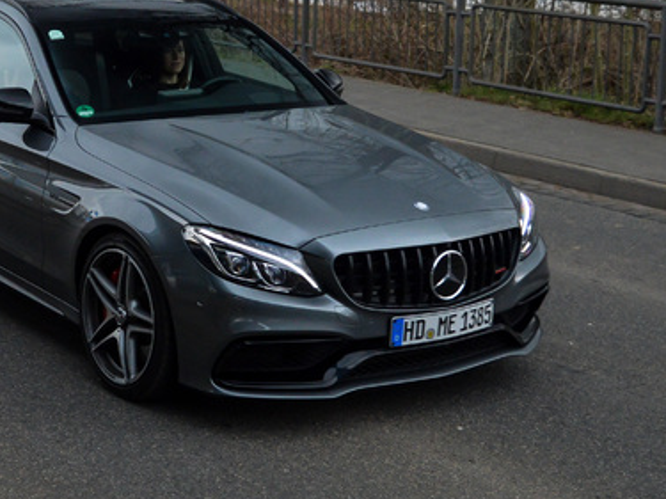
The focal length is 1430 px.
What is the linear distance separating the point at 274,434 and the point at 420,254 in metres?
0.89

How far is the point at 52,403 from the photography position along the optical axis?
576cm

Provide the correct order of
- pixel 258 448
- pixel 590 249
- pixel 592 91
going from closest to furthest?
pixel 258 448 → pixel 590 249 → pixel 592 91

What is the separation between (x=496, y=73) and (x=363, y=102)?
1.33 m

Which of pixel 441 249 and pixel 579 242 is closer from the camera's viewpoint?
pixel 441 249

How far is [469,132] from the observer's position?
12273 mm

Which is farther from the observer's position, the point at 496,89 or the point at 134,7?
the point at 496,89

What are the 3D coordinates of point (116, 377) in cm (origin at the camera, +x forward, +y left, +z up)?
(583, 89, -52)

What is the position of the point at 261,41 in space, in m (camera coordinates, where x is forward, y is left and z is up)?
(7.45, 0.37, 1.09)

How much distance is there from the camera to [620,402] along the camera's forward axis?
5.98m

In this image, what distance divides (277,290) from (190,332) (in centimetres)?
39

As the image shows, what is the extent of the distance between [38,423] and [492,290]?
187 cm

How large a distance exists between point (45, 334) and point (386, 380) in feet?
6.39

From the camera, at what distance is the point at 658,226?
958cm

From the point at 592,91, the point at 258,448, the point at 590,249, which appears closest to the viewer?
the point at 258,448

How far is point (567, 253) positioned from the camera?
8.62 meters

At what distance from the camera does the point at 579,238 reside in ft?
29.7

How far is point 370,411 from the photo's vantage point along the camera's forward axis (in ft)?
18.9

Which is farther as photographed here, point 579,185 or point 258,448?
point 579,185

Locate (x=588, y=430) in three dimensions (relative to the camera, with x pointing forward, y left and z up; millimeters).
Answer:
(5655, -997, -706)

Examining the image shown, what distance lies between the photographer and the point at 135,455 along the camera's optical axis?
5257 mm

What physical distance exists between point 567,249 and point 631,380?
2.53 metres

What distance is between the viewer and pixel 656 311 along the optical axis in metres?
7.36
